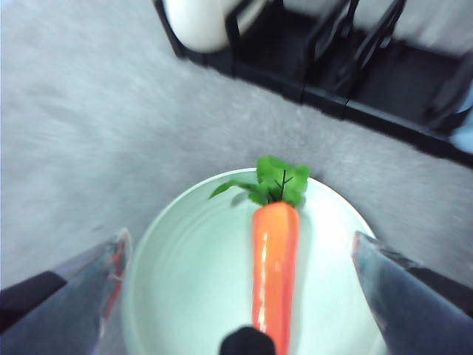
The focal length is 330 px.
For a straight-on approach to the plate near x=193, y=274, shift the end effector 41 mm to the left and 106 mm down.
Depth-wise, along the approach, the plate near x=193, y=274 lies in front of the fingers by 117 mm.
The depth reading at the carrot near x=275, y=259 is 240 mm.
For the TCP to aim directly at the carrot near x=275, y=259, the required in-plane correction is 24 mm to the right and 70 mm down.
